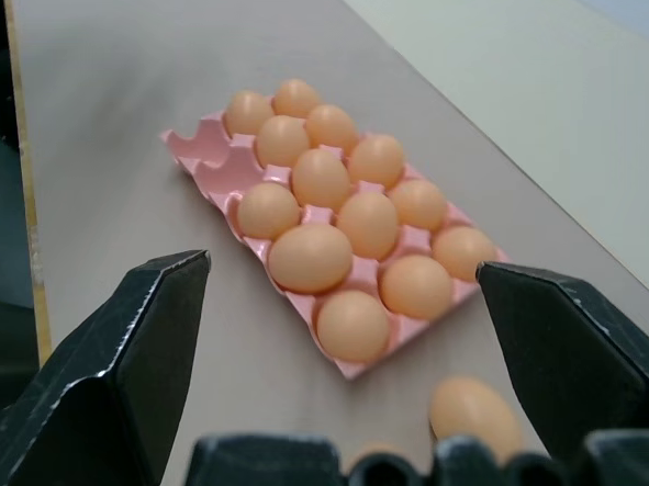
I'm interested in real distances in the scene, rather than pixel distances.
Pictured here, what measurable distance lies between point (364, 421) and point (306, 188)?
0.146 m

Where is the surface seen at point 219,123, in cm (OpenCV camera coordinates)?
(-8.3, -9.5, 34.1)

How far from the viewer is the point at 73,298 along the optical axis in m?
0.262

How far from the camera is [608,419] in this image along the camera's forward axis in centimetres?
6.3

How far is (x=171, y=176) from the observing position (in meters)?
0.337

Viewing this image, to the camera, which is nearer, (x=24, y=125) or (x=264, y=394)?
(x=264, y=394)

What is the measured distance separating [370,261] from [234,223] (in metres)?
0.090

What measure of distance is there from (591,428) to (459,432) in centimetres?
15.5

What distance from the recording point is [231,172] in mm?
315

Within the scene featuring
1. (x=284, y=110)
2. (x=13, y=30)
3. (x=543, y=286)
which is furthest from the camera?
(x=13, y=30)

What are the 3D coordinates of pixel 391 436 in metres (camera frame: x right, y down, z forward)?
(0.035, 0.101, 0.226)

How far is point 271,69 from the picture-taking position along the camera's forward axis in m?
0.452

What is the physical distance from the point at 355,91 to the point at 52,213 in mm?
295

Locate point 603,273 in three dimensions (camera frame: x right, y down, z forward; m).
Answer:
(0.200, 0.022, 0.311)

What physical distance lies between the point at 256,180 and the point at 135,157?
0.111 m

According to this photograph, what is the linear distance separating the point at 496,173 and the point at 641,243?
4.75 inches

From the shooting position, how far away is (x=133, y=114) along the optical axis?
1.253 feet

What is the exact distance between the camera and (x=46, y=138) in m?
0.352

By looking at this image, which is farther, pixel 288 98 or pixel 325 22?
pixel 325 22

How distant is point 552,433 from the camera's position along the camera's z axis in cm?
7.5

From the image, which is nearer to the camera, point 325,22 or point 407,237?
point 407,237

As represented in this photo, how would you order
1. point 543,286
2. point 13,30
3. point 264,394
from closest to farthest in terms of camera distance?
point 543,286
point 264,394
point 13,30

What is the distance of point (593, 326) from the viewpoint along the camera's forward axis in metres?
0.066
